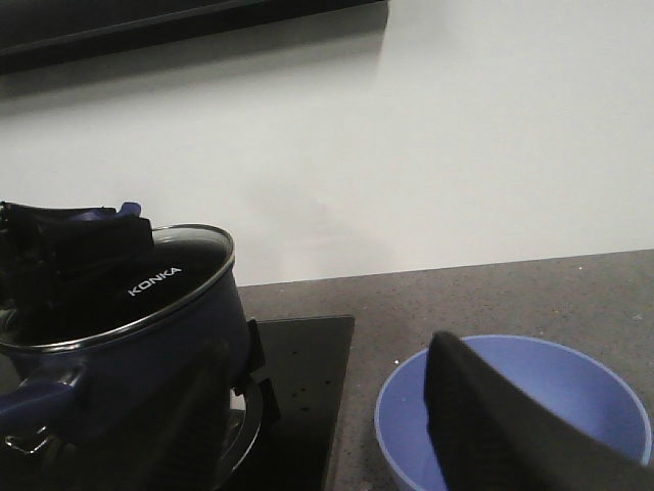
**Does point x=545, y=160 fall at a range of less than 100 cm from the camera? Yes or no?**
Yes

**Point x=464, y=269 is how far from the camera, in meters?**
About 0.60 m

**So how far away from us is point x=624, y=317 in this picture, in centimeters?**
About 46 cm

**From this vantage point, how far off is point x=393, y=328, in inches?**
About 20 in

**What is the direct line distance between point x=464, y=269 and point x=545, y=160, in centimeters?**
About 15 cm

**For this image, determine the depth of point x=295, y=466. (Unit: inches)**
About 14 in

